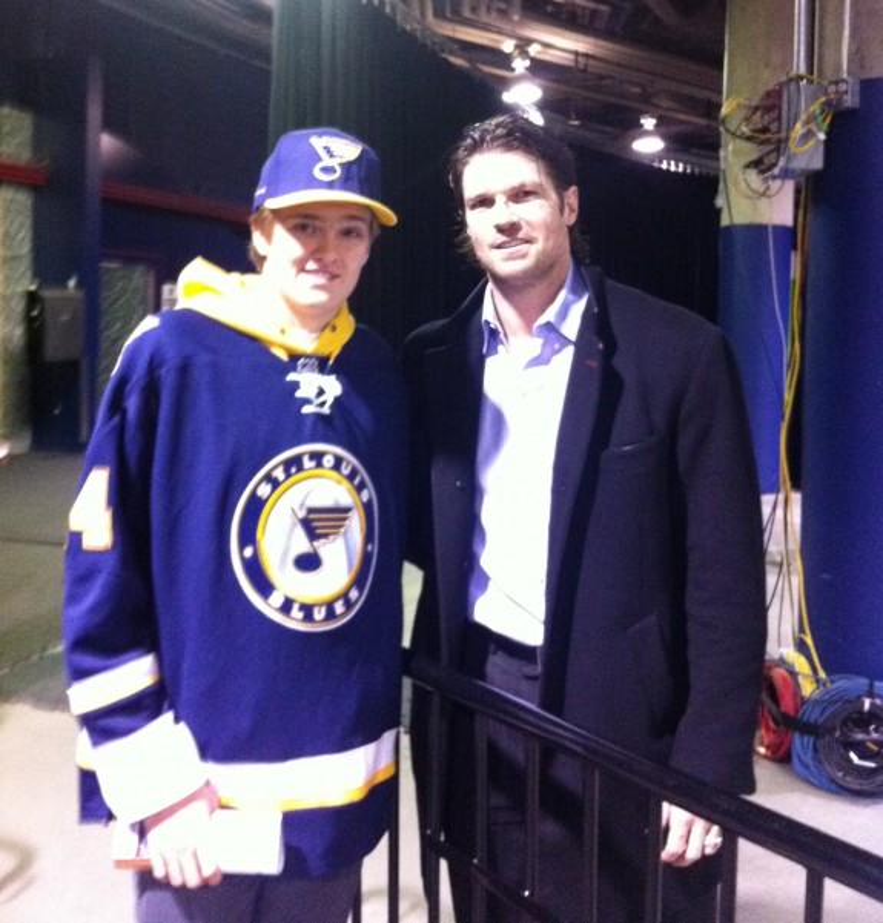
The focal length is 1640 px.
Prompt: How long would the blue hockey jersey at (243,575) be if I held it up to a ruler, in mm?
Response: Probably 913 millimetres.

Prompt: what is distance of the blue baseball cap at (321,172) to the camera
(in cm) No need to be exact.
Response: It's about 253 centimetres away.

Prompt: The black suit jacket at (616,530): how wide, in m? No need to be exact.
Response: Probably around 0.59 metres.

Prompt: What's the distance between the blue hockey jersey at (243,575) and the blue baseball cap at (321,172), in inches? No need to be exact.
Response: Looks like 25 inches.

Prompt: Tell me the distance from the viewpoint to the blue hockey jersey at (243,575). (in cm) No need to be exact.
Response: That's 248 centimetres.

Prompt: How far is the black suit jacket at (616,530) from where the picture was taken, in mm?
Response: Roughly 2650 millimetres.

